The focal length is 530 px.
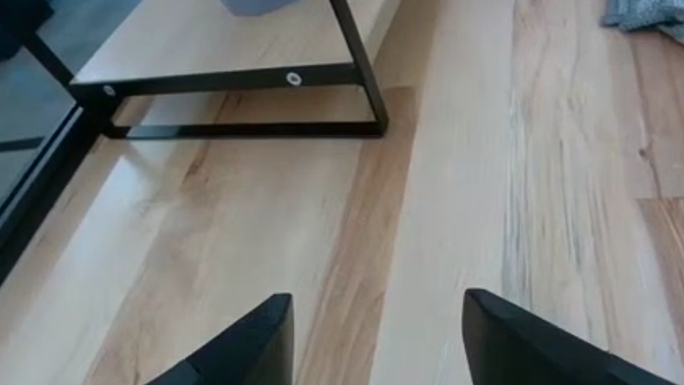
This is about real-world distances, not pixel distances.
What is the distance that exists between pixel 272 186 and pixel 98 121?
0.508 ft

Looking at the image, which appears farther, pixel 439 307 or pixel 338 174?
pixel 338 174

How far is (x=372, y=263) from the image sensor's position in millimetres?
219

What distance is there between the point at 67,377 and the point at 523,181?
22.0 centimetres

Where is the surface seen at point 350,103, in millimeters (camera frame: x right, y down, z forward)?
(4, -48, 292)

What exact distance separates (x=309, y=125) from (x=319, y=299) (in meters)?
0.110

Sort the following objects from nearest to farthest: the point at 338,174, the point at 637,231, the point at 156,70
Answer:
the point at 637,231 < the point at 338,174 < the point at 156,70

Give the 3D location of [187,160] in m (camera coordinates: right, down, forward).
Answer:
(-0.091, -0.019, 0.309)

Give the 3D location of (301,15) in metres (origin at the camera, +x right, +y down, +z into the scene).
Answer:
(-0.022, -0.093, 0.282)

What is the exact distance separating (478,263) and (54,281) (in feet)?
0.722

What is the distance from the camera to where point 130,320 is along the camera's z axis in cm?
23.9

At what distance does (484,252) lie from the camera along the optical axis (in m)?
0.207

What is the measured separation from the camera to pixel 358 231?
0.233 meters

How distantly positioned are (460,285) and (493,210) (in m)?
0.038

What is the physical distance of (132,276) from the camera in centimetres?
25.9

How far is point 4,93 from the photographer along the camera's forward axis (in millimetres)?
2583

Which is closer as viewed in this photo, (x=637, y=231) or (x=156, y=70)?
(x=637, y=231)

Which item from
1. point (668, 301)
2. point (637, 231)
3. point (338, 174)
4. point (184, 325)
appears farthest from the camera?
point (338, 174)

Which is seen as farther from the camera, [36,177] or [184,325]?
[36,177]

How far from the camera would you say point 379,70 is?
307mm

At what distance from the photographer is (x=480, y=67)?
11.07 inches

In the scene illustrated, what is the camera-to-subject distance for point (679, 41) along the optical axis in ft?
0.805

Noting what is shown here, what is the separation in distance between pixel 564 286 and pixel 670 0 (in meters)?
0.153
